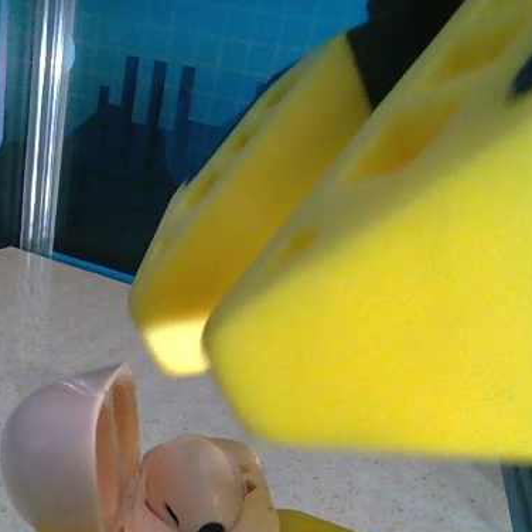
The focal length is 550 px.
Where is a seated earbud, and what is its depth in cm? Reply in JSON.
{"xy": [194, 487], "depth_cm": 6.9}
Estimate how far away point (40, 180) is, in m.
0.842
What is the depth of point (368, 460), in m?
0.476
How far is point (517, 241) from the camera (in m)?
0.041
